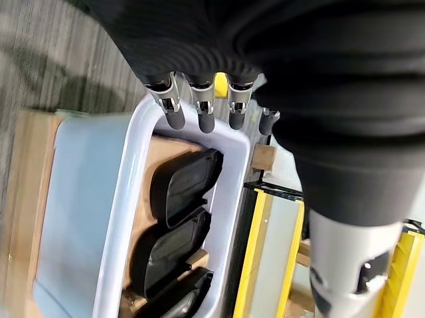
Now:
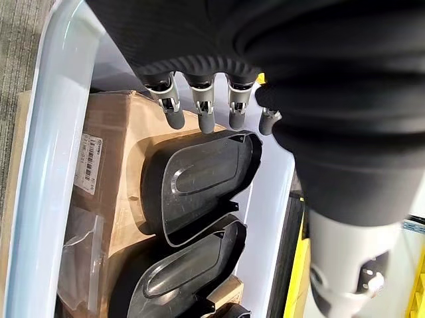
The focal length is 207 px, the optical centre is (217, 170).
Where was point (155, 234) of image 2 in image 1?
[157, 221]
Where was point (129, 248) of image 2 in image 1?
[142, 232]
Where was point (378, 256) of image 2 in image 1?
on the gripper
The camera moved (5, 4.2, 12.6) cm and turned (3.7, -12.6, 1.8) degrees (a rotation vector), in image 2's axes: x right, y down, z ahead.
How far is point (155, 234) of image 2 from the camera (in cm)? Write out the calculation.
In image 1: (157, 221)
Lens distortion: small
Without the rotation = (157, 221) rotated by (-3.7, 12.6, -1.8) degrees = (205, 234)
Disparity in x = 205 − 155 = 50 px
Pixels from centre = 205 − 217 = -12 px
Depth = (focal length × move right − pixels from centre × move ahead) ÷ disparity = (207 × 5 − (-12) × 12.6) ÷ 50 = (1035 − (-151.2)) ÷ 50 = 1186.2 ÷ 50 = 23.7 cm
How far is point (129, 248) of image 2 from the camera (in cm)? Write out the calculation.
In image 1: (142, 232)
Lens distortion: small
Without the rotation = (142, 232) rotated by (-3.7, 12.6, -1.8) degrees = (191, 245)
Disparity in x = 191 − 129 = 62 px
Pixels from centre = 191 − 217 = -26 px
Depth = (focal length × move right − pixels from centre × move ahead) ÷ disparity = (207 × 5 − (-26) × 12.6) ÷ 62 = (1035 − (-327.6)) ÷ 62 = 1362.6 ÷ 62 = 22.0 cm
